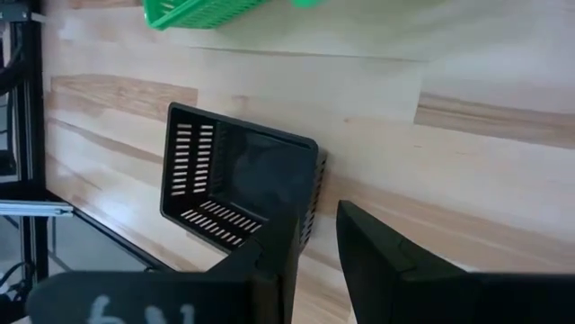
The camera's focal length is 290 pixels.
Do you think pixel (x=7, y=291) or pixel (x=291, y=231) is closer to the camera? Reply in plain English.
Weighing pixel (x=7, y=291) against pixel (x=291, y=231) for camera distance, the nearer is pixel (x=291, y=231).
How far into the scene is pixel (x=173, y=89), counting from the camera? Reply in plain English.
Looking through the camera, pixel (x=173, y=89) is about 347 mm away.
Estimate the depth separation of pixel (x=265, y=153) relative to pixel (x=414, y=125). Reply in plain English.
Subtracting the depth of pixel (x=414, y=125) from that of pixel (x=265, y=153) gives 74 mm.
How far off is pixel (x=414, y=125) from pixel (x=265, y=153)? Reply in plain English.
distance from pixel (x=265, y=153) to pixel (x=414, y=125) is roughly 138 mm
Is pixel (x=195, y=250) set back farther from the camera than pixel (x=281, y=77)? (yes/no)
Yes
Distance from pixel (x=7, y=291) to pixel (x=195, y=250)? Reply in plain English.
distance from pixel (x=195, y=250) to pixel (x=7, y=291) is roughly 587 mm
